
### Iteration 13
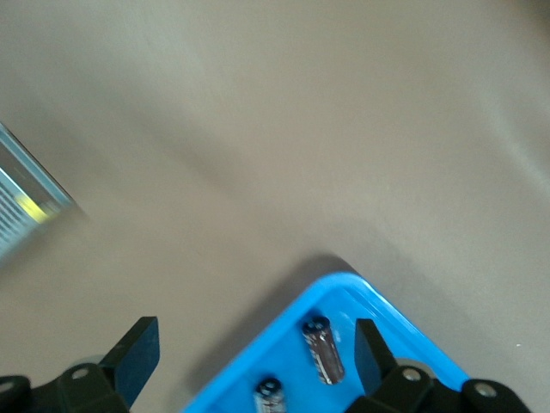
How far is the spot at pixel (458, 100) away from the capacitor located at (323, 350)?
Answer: 0.268 m
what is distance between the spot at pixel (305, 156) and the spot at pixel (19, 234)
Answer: 0.257 m

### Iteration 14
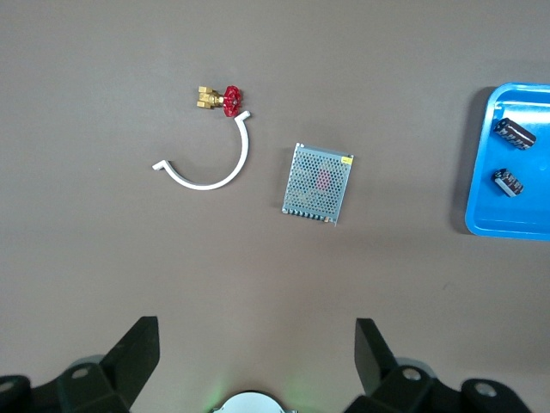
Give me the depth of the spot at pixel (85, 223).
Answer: 0.645 m
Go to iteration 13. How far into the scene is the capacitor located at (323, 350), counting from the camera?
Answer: 0.319 m
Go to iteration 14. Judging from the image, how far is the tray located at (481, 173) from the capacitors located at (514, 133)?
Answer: 0.082 m
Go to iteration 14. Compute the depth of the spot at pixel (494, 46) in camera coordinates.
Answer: 0.560 m
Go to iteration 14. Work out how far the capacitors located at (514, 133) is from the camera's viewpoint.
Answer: 0.558 m
